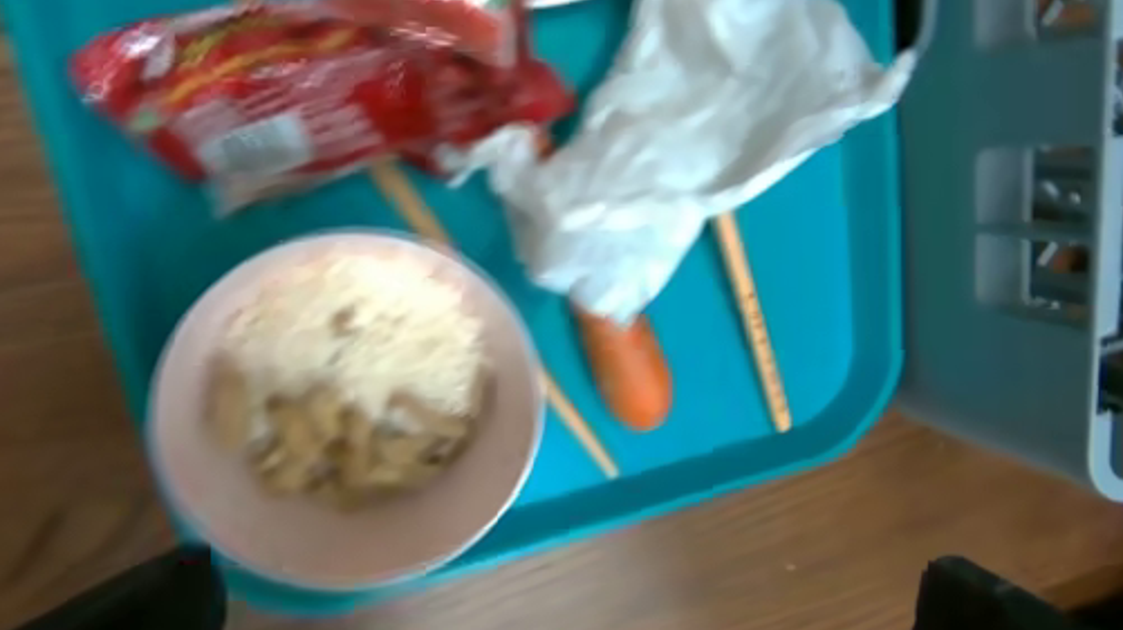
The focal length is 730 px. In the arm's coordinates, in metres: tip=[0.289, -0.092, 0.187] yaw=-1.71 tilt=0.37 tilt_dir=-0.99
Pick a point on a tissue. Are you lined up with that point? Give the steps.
Tissue: pixel (682, 124)
Going straight down, the gripper lands at: (432, 319)
Offset right in the image ≈ 0.071 m
Offset up in the image ≈ 0.064 m
Image right, in the arm's axes = (cos(yaw), sin(yaw)) = (cos(-1.71), sin(-1.71)) = (-0.139, -0.990)
Image up, in the arm's axes = (-sin(yaw), cos(yaw)) = (0.990, -0.139)
Move = offset right * image right + offset up * image up = 0.071 * (-0.139, -0.990) + 0.064 * (0.990, -0.139) = (0.053, -0.079) m
New position = tip + move = (0.289, -0.092) + (0.053, -0.079) = (0.342, -0.171) m
Distance to move = sqrt(0.053^2 + (-0.079)^2) = 0.095 m
Lined up (within 0.02 m)? 0.095 >= 0.02, so no
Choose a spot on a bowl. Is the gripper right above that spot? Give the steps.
Bowl: pixel (370, 559)
Going straight down, the gripper lands at: (432, 319)
Offset right in the image ≈ -0.025 m
Offset up in the image ≈ -0.079 m
Image right, in the arm's axes = (cos(yaw), sin(yaw)) = (cos(-1.71), sin(-1.71)) = (-0.139, -0.990)
Image up, in the arm's axes = (-sin(yaw), cos(yaw)) = (0.990, -0.139)
Move = offset right * image right + offset up * image up = -0.025 * (-0.139, -0.990) + (-0.079) * (0.990, -0.139) = (-0.075, 0.036) m
New position = tip + move = (0.289, -0.092) + (-0.075, 0.036) = (0.214, -0.056) m
Distance to move = sqrt((-0.075)^2 + 0.036^2) = 0.083 m
Lined up (within 0.02 m)? 0.083 >= 0.02, so no
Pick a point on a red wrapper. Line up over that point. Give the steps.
Red wrapper: pixel (312, 81)
Going straight down, the gripper lands at: (432, 319)
Offset right in the image ≈ -0.034 m
Offset up in the image ≈ 0.078 m
Image right, in the arm's axes = (cos(yaw), sin(yaw)) = (cos(-1.71), sin(-1.71)) = (-0.139, -0.990)
Image up, in the arm's axes = (-sin(yaw), cos(yaw)) = (0.990, -0.139)
Move = offset right * image right + offset up * image up = -0.034 * (-0.139, -0.990) + 0.078 * (0.990, -0.139) = (0.082, 0.023) m
New position = tip + move = (0.289, -0.092) + (0.082, 0.023) = (0.371, -0.069) m
Distance to move = sqrt(0.082^2 + 0.023^2) = 0.085 m
Lined up before the move (within 0.02 m)? 0.085 >= 0.02, so no
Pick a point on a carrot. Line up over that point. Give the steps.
Carrot: pixel (630, 364)
Going straight down, the gripper lands at: (432, 319)
Offset right in the image ≈ 0.072 m
Offset up in the image ≈ -0.020 m
Image right, in the arm's axes = (cos(yaw), sin(yaw)) = (cos(-1.71), sin(-1.71)) = (-0.139, -0.990)
Image up, in the arm's axes = (-sin(yaw), cos(yaw)) = (0.990, -0.139)
Move = offset right * image right + offset up * image up = 0.072 * (-0.139, -0.990) + (-0.020) * (0.990, -0.139) = (-0.030, -0.068) m
New position = tip + move = (0.289, -0.092) + (-0.030, -0.068) = (0.259, -0.160) m
Distance to move = sqrt((-0.030)^2 + (-0.068)^2) = 0.074 m
Lined up before the move (within 0.02 m)? 0.074 >= 0.02, so no
